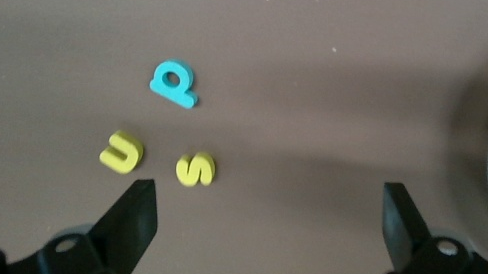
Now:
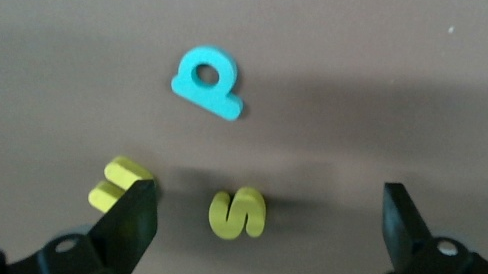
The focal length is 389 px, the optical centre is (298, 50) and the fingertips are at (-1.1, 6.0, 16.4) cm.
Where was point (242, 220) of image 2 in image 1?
[197, 173]
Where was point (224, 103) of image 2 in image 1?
[183, 97]
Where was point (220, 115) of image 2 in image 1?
[181, 105]
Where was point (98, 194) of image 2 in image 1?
[105, 154]
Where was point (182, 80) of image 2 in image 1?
[156, 82]
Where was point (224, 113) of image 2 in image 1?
[183, 103]
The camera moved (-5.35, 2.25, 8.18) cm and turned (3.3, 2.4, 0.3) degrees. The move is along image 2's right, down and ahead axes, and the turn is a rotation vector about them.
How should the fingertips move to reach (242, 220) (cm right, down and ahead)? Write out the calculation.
In image 1: (197, 173)
Lens distortion: small
Without the rotation = (197, 173) rotated by (-3.3, -2.4, -0.3) degrees = (178, 200)
Parallax in x = 178 - 242 = -64 px
Pixels from centre = 178 - 298 = -120 px
Depth = (focal length × move right - pixels from centre × move ahead) / parallax = (389 × (-5.35) - (-120) × 8.18) / (-64) = (-2081.15 - (-981.6)) / (-64) = -1099.55 / (-64) = 17.2 cm
Right of the camera = (x - centre x) × depth / focal length = (242 - 298) × 17.2 / 389 = -2.5 cm
Down from the camera = (y - centre y) × depth / focal length = (220 - 50) × 17.2 / 389 = 7.5 cm
Offset = (right, down, depth) - fingertips = (-2.5, 7.5, 17.2) - (-1.1, 6.0, 16.4) = (-1.4, 1.5, 0.8) cm
Between the fingers? maybe
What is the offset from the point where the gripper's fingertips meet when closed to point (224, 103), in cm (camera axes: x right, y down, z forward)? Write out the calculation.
In image 1: (183, 97)
Lens distortion: small
Without the rotation = (183, 97) rotated by (-3.3, -2.4, -0.3) degrees = (164, 121)
Parallax in x = 164 - 224 = -60 px
Pixels from centre = 164 - 298 = -134 px
Depth = (focal length × move right - pixels from centre × move ahead) / parallax = (389 × (-5.35) - (-134) × 8.18) / (-60) = (-2081.15 - (-1096.12)) / (-60) = -985.03 / (-60) = 16.4 cm
Right of the camera = (x - centre x) × depth / focal length = (224 - 298) × 16.4 / 389 = -3.1 cm
Down from the camera = (y - centre y) × depth / focal length = (103 - 50) × 16.4 / 389 = 2.2 cm
Offset = (right, down, depth) - fingertips = (-3.1, 2.2, 16.4) - (-1.1, 6.0, 16.4) = (-2.0, -3.8, 0.0) cm
Between the fingers? no
